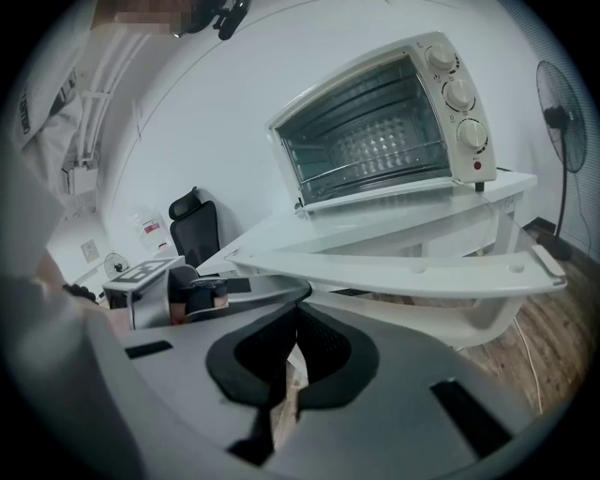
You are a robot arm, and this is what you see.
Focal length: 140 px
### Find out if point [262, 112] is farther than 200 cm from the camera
no

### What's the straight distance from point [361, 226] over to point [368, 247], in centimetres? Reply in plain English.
About 4 cm.

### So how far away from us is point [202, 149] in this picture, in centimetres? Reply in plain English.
It's about 78 cm away.

